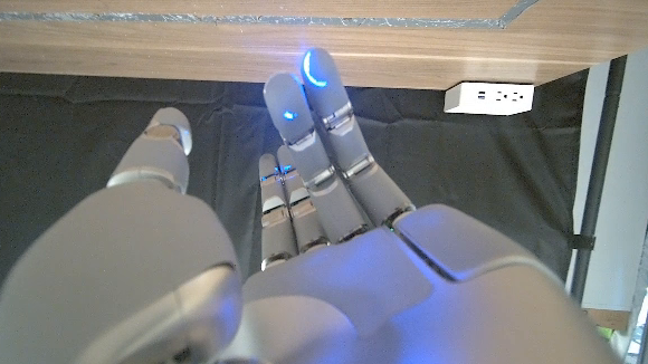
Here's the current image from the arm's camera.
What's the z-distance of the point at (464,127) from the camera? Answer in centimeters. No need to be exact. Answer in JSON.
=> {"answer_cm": 58}
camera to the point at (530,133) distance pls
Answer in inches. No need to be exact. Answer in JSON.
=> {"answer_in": 22}
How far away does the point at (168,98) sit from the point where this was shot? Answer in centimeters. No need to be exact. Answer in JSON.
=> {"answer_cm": 58}
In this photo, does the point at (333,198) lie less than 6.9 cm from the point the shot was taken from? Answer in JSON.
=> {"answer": false}
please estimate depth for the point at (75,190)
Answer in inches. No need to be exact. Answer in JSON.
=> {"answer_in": 23}
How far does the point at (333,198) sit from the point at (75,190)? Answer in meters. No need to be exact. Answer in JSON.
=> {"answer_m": 0.79}
